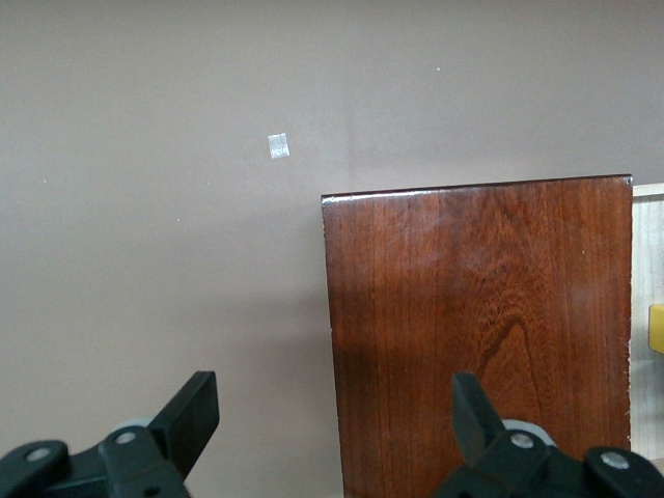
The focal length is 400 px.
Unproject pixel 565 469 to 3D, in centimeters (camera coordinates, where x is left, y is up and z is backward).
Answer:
(-5.7, -5.4, -9.9)

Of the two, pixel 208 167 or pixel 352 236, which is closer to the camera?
pixel 352 236

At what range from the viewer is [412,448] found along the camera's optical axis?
35.2 centimetres

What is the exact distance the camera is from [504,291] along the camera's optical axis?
33.6cm

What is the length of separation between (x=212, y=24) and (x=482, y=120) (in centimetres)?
37.2

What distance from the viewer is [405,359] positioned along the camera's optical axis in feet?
1.121

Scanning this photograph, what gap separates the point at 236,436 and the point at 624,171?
0.644m

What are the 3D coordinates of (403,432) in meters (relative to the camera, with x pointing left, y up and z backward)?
(-0.059, -0.156, -0.350)

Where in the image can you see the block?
[656, 330]

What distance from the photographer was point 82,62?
519 millimetres

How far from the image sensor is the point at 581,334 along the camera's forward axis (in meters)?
0.340

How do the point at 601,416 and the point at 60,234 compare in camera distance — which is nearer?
the point at 601,416

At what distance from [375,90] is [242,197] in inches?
8.79

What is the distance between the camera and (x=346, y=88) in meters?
0.521

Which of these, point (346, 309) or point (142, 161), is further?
point (142, 161)

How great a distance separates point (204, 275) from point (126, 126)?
22.2 centimetres

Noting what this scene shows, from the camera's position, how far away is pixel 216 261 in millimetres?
545

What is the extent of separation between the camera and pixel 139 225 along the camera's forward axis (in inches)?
21.26
